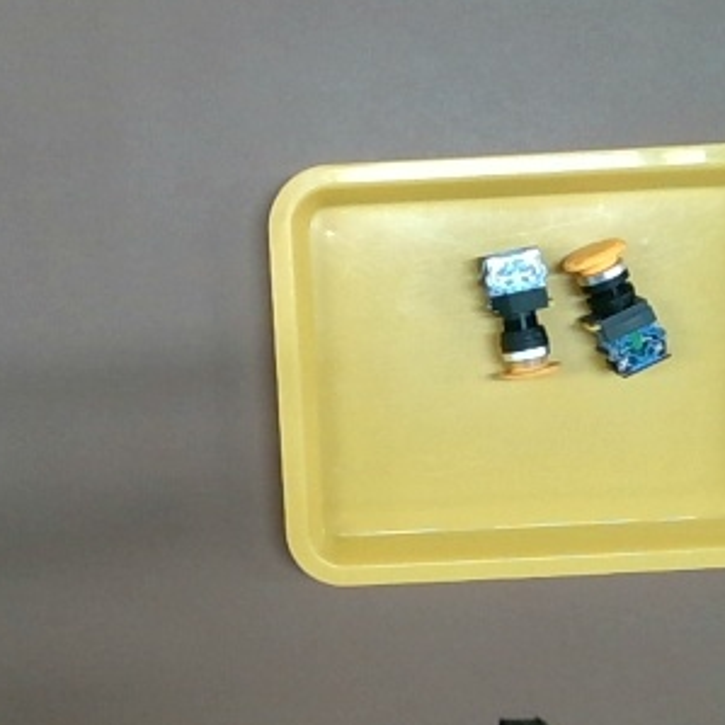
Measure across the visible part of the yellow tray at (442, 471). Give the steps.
Actual size ~ 26.0 cm
Edges: (543, 156), (565, 573)
Size in the image = sqrt((565 - 543)**2 + (573 - 156)**2) = 418 px
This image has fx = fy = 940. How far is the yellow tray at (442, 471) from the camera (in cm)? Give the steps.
Distance from the camera = focal length * actual size / size in the image = 940 * 26.0 / 418 = 58.5 cm
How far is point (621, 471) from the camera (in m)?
0.613
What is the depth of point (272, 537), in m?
0.625
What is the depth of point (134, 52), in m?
0.574
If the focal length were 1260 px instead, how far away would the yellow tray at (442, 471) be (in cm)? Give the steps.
Distance from the camera = focal length * actual size / size in the image = 1260 * 26.0 / 418 = 78.4 cm
